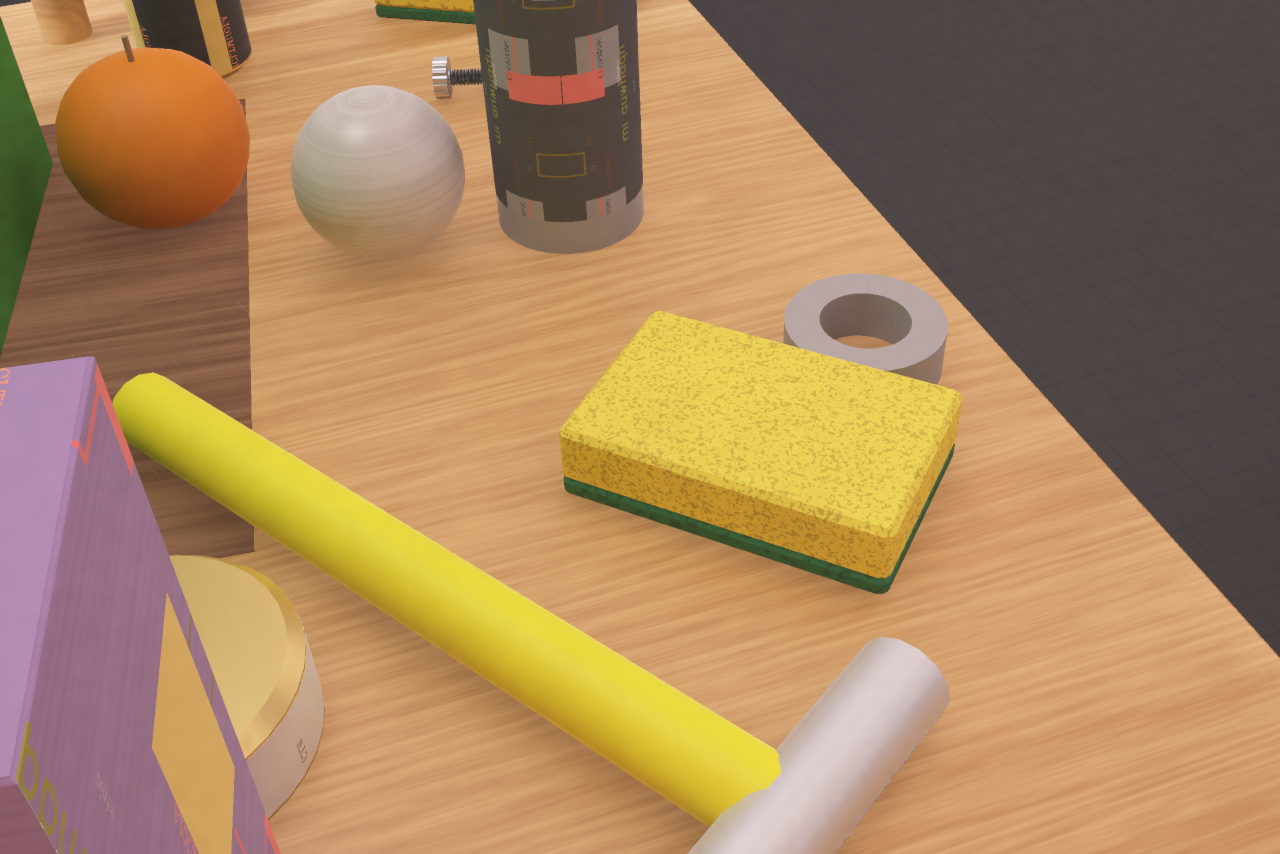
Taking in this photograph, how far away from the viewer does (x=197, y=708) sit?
0.258m

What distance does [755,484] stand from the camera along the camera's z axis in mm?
408

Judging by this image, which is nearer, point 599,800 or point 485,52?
point 599,800

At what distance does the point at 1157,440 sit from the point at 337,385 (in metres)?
1.400

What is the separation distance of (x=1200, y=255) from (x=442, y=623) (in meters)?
1.830

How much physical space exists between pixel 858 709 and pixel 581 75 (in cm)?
26.3

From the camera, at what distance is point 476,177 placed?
0.597m

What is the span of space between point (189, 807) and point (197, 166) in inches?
13.93

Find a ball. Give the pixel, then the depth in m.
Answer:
[377,172], 0.504 m

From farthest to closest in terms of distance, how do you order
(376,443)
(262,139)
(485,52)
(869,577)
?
(262,139) > (485,52) > (376,443) > (869,577)

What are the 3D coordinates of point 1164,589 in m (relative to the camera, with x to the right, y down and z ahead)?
(0.155, 0.048, 0.408)

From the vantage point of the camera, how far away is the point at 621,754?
1.152 feet

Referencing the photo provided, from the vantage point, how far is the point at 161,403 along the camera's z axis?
1.468 feet

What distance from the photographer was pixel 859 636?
0.398 m

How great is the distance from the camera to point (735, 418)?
43.1 centimetres

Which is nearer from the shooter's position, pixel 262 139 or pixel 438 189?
pixel 438 189

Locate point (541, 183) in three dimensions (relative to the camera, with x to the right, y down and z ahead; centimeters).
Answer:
(-3.8, -9.4, 53.0)

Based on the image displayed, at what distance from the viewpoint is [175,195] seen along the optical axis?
54.0cm
